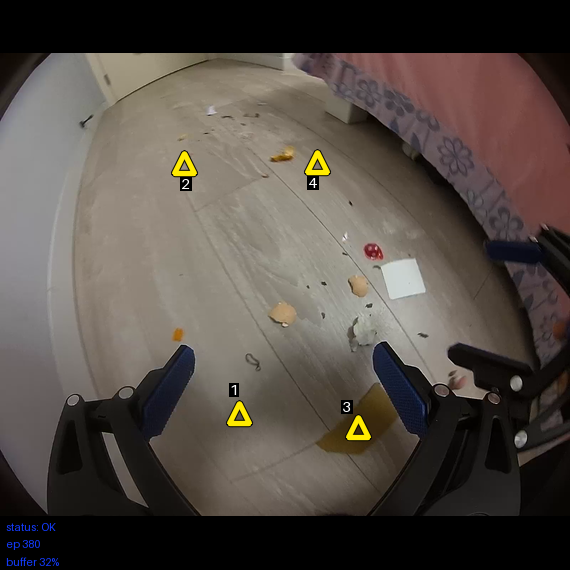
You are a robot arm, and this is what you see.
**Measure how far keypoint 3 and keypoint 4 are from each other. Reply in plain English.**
The distance of keypoint 3 from keypoint 4 is about 47.5 centimeters.

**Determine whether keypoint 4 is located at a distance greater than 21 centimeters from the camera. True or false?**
true

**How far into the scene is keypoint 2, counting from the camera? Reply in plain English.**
The distance from the camera to keypoint 2 is 41.7 centimeters.

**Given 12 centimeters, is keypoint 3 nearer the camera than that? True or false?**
false

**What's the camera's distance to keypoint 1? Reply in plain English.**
Keypoint 1 sits 25.3 centimeters from the camera.

